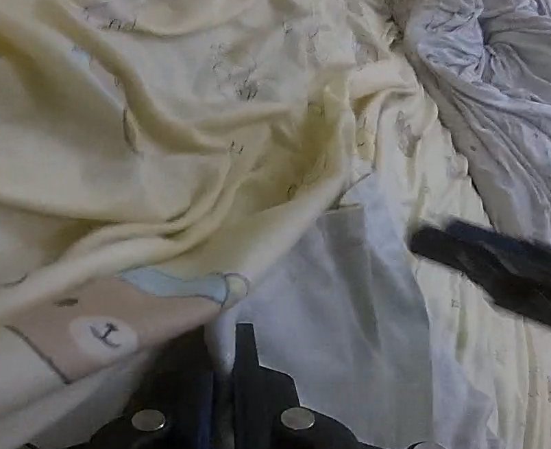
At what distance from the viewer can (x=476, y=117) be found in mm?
592

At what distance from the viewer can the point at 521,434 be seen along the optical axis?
0.33 metres

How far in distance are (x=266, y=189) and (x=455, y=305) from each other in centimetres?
22.8

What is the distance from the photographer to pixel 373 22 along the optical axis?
0.57 meters

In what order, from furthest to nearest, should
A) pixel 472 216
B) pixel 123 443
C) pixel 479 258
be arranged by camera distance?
pixel 472 216 → pixel 479 258 → pixel 123 443

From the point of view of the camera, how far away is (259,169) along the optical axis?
183mm

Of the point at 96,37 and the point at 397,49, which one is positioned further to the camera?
the point at 397,49

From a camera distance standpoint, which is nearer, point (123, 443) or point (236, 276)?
point (123, 443)

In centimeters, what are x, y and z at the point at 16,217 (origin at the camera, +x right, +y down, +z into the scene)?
(-6.4, -0.2, 9.1)

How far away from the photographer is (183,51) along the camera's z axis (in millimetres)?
184

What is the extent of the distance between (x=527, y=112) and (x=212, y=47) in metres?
0.62

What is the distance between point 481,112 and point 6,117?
2.148ft

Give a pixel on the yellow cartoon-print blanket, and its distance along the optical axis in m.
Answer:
(14, 75), 0.091 m

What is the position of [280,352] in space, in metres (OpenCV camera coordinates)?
(0.002, 0.043, 0.139)

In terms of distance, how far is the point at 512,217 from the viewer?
23.62 inches

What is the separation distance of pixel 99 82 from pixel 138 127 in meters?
0.02

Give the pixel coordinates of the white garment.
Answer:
(358,316)

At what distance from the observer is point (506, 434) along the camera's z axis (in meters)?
0.30

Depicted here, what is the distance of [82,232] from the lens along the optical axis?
0.11 m
